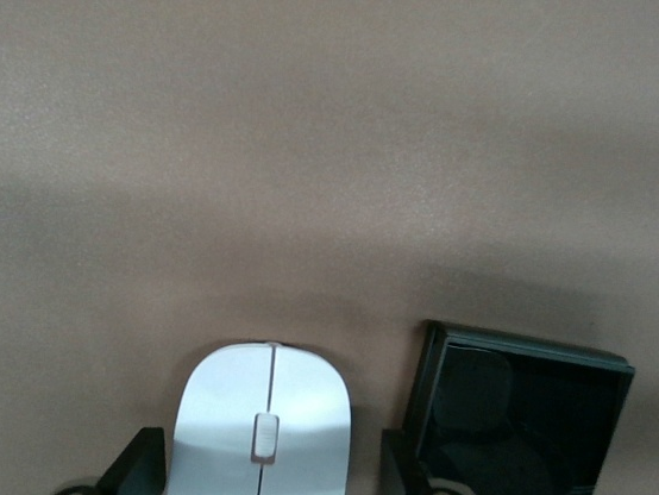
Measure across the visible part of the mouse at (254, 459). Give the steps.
True size ≈ 5.4 cm
Edge pixels: (173, 452), (348, 468)
Size in pixels = √((348 - 173)² + (468 - 452)²) = 176 px
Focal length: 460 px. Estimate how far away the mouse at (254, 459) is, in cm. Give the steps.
Distance = focal length × true size / size in pixels = 460 × 5.4 / 176 = 14.1 cm
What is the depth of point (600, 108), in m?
0.154
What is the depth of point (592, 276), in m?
0.164
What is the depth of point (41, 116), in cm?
13.7
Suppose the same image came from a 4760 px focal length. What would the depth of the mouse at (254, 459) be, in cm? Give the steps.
Distance = focal length × true size / size in pixels = 4760 × 5.4 / 176 = 146.0 cm
